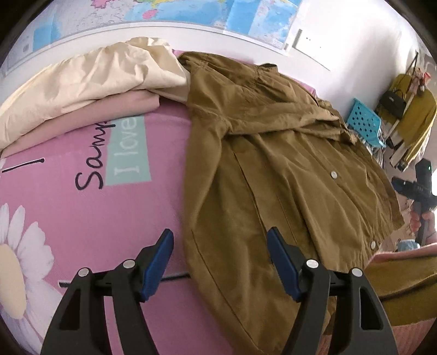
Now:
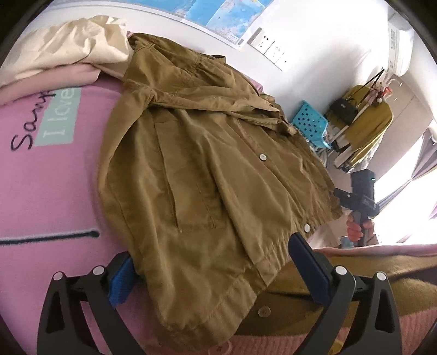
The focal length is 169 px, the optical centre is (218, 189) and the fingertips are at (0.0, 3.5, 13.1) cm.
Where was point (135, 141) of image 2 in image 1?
[221, 182]
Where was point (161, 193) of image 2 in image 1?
[256, 234]
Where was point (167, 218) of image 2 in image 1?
[264, 259]
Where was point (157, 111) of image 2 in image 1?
[233, 139]
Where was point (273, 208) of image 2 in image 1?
[348, 233]
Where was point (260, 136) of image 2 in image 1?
[328, 149]
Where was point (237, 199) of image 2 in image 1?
[320, 229]
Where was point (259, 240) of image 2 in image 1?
[337, 266]
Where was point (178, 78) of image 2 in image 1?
[242, 98]
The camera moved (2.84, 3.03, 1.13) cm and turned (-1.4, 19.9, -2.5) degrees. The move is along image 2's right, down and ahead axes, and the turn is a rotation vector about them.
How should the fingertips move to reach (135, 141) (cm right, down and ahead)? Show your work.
Same point in image 1: (221, 182)
Lens distortion: too large to triangulate
Depth by eye: about 14.0 cm
Right of the camera: about -7.7 cm
Down from the camera: about -4.5 cm
Offset = (right, down, depth) - fingertips = (-7.7, -4.5, 14.0) - (0.0, 3.5, 13.1) = (-7.7, -8.0, 0.9) cm
Would the fingertips close on that exact spot? no
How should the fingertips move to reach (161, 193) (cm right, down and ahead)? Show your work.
Same point in image 1: (256, 234)
Lens distortion: too large to triangulate
Depth by eye: about 13.3 cm
Right of the camera: about -4.7 cm
Down from the camera: about 0.4 cm
Offset = (right, down, depth) - fingertips = (-4.7, 0.4, 13.3) - (0.0, 3.5, 13.1) = (-4.7, -3.1, 0.2) cm
Would the fingertips close on that exact spot? no
